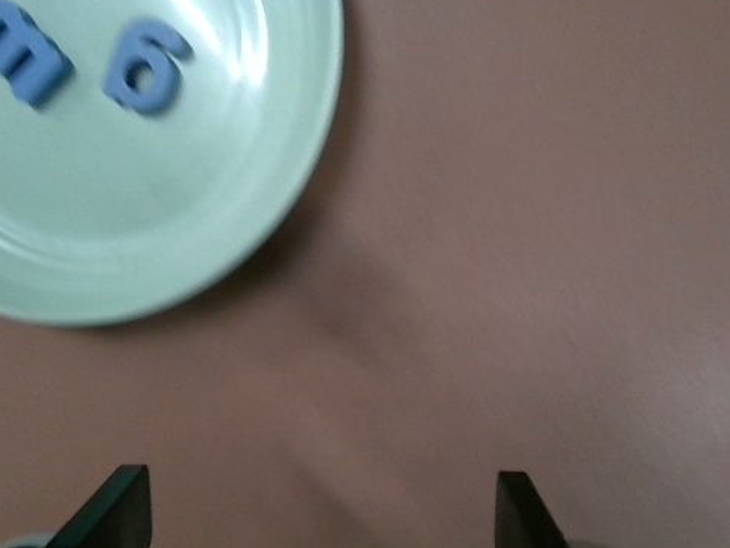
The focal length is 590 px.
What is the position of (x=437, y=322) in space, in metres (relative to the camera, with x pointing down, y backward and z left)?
(0.019, -0.228, -0.028)

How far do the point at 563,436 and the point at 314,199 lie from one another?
13.4cm

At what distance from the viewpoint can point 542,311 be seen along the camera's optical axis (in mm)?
225

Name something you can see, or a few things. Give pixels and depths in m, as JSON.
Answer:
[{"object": "green plate", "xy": [99, 255], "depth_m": 0.226}]

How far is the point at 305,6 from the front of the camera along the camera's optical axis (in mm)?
208

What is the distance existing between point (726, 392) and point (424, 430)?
0.116m

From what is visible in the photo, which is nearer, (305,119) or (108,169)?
(305,119)

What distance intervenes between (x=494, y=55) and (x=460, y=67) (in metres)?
0.013

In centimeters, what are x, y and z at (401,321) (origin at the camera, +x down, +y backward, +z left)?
(1.8, -22.9, -1.4)

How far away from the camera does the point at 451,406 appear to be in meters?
0.231

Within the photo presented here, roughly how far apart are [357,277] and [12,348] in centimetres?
14.6

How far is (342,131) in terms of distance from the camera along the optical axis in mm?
223

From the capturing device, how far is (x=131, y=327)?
0.236 meters

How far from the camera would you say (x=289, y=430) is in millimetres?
236

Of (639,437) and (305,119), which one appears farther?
(639,437)

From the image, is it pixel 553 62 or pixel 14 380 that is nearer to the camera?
pixel 553 62

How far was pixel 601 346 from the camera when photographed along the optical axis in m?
0.225

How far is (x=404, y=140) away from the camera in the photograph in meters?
0.222
